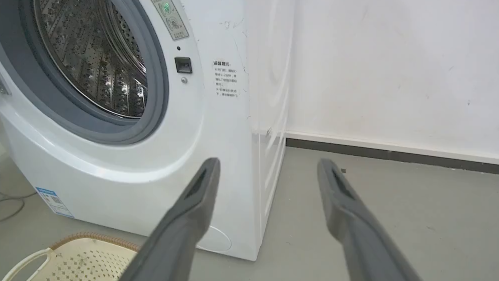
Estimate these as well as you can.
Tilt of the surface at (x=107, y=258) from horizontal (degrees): 83°
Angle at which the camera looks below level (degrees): 35°
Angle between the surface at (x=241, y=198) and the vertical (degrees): 1°
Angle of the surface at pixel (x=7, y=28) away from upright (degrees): 22°
